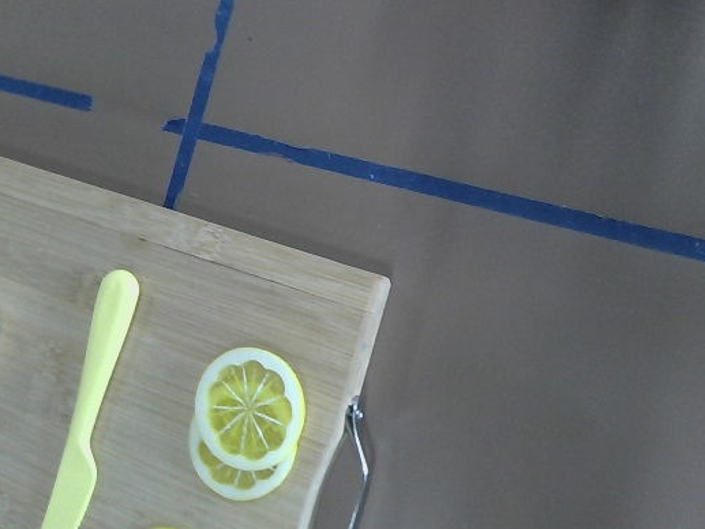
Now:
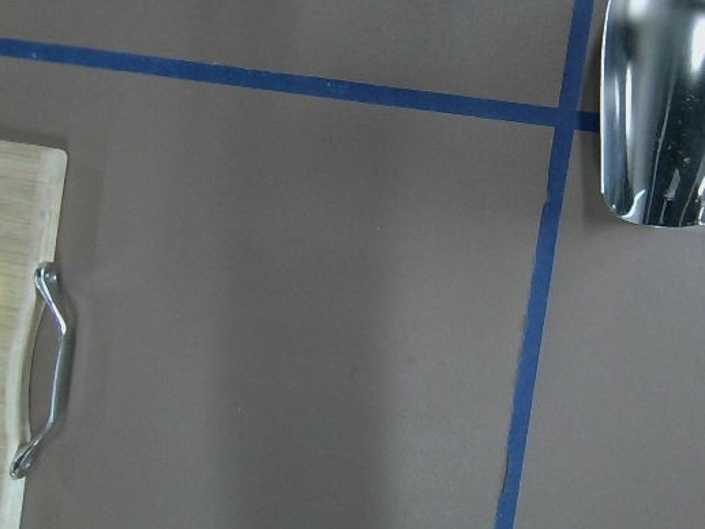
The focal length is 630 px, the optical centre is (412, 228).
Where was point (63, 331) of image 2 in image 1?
[365, 476]
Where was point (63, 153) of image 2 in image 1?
[388, 281]
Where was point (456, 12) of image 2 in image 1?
out of view
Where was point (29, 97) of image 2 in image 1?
[360, 219]
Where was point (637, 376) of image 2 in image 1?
out of view
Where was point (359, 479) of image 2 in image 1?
out of view
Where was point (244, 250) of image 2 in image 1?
[573, 418]
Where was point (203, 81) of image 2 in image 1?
[549, 223]
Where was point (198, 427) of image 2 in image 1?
out of view
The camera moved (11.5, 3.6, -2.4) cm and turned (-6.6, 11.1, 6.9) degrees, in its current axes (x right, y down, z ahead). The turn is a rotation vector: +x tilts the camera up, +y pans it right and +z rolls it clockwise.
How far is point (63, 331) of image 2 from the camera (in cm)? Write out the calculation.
In image 1: (365, 476)
Lens distortion: small
Without the rotation = (365, 476) rotated by (6.6, -11.1, -6.9) degrees = (269, 412)
Shift in x = 269 - 63 = 206 px
Pixels from centre = 269 - 412 = -143 px
Depth = (focal length · move right - pixels from centre · move ahead) / shift = (630 · 11.5 - (-143) · (-2.4)) / 206 = (7245 - 343.2) / 206 = 6901.8 / 206 = 33.5 cm
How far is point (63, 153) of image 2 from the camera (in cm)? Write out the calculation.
In image 1: (388, 281)
Lens distortion: small
Without the rotation = (388, 281) rotated by (6.6, -11.1, -6.9) degrees = (266, 219)
Shift in x = 266 - 63 = 203 px
Pixels from centre = 266 - 412 = -146 px
Depth = (focal length · move right - pixels from centre · move ahead) / shift = (630 · 11.5 - (-146) · (-2.4)) / 203 = (7245 - 350.4) / 203 = 6894.6 / 203 = 34.0 cm
